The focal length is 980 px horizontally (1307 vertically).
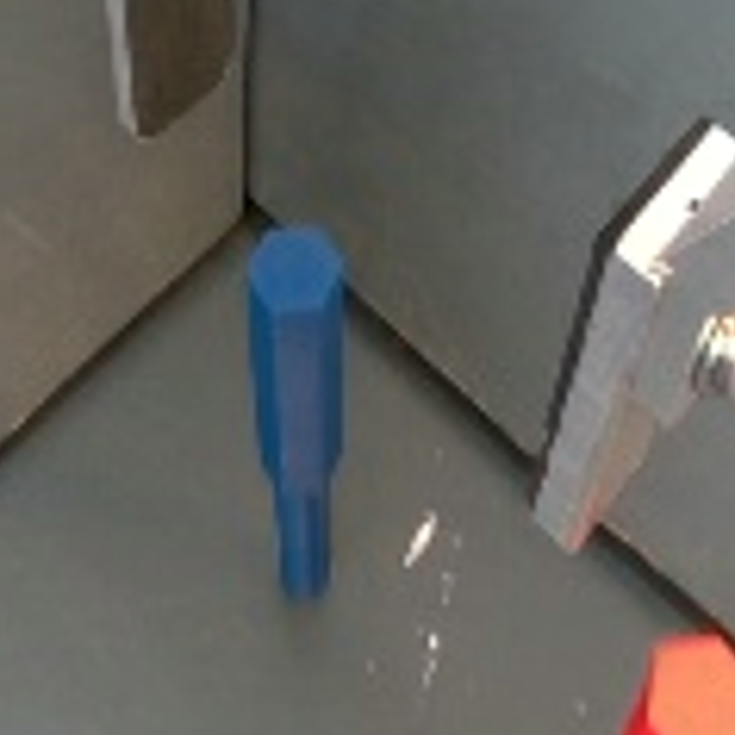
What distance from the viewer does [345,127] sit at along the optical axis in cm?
35.7

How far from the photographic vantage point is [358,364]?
13.68 inches

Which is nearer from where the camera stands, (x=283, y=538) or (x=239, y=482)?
(x=283, y=538)

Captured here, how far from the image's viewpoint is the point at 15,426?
31.7 cm

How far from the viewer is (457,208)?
334 mm

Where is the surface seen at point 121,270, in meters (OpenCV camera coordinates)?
(-0.087, -0.025, 0.341)

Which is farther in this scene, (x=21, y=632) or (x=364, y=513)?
(x=364, y=513)

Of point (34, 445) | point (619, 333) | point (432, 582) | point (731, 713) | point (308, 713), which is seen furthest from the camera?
point (34, 445)

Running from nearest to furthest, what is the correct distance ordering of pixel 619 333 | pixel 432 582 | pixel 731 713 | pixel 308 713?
pixel 619 333
pixel 731 713
pixel 308 713
pixel 432 582

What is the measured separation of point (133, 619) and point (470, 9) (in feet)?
0.613

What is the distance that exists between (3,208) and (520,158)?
170mm

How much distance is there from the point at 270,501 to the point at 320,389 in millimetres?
87

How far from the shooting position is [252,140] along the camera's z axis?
37.7cm

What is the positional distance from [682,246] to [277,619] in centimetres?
21.2

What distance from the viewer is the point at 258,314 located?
0.747 ft

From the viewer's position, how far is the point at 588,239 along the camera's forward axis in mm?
313

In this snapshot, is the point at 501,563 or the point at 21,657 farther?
the point at 501,563

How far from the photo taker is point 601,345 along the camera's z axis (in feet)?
0.368

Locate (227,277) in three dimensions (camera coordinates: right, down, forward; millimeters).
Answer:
(-53, -25, 367)

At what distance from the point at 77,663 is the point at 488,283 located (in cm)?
16.0

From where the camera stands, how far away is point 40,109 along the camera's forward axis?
32.6cm

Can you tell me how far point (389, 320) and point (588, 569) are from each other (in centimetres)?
9.3

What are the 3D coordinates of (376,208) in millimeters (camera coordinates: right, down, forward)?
(3, -42, 349)
